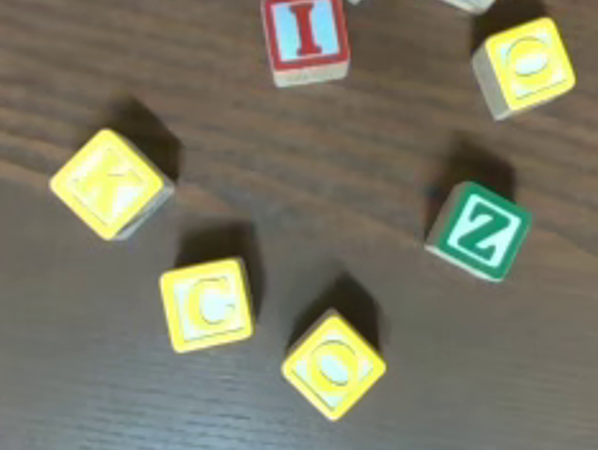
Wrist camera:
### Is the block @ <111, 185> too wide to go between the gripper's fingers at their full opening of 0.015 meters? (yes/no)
Yes

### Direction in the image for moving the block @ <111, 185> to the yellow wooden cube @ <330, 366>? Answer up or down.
down

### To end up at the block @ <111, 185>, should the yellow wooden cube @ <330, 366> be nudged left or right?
left

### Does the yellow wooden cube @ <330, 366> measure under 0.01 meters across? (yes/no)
No

